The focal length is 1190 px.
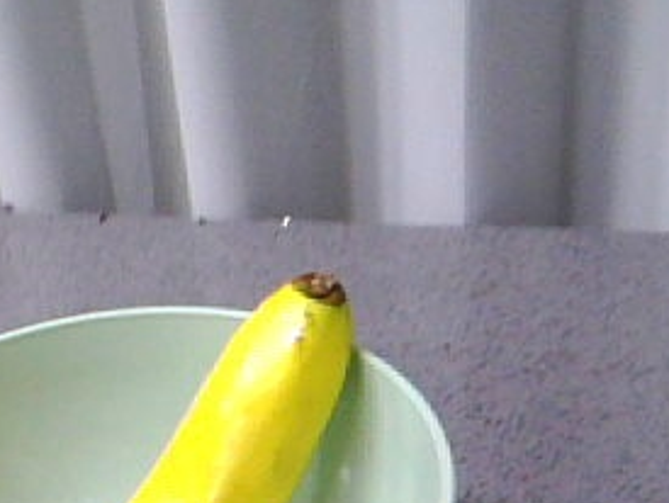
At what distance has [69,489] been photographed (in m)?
0.409

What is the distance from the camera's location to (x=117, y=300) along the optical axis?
62.5 cm

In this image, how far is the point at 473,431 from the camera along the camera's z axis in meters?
0.499

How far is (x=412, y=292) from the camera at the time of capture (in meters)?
0.608

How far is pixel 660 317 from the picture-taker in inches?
22.48

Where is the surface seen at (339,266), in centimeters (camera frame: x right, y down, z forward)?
(0.3, 0.8, 64.1)

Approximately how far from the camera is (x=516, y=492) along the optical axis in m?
0.461

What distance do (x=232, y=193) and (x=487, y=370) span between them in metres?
0.223

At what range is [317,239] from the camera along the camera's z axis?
673 mm

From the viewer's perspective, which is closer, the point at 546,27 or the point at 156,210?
the point at 546,27

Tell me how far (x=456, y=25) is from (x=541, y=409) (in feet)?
0.697

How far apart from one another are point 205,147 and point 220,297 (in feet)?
0.357

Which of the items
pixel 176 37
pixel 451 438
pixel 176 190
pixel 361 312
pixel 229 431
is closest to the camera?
pixel 229 431

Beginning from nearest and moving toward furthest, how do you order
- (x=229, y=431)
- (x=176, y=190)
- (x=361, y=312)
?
(x=229, y=431), (x=361, y=312), (x=176, y=190)

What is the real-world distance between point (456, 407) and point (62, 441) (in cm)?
18.1

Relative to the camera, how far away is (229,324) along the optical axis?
15.74 inches

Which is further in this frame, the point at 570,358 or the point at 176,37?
the point at 176,37

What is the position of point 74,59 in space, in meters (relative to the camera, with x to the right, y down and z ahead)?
(-0.153, -0.113, 0.704)

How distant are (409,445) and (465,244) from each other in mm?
315

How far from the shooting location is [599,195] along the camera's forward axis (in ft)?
2.217

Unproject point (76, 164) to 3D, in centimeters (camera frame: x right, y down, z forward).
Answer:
(-15.9, -5.4, 73.1)

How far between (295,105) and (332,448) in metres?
0.329

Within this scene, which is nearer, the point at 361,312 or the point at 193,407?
the point at 193,407
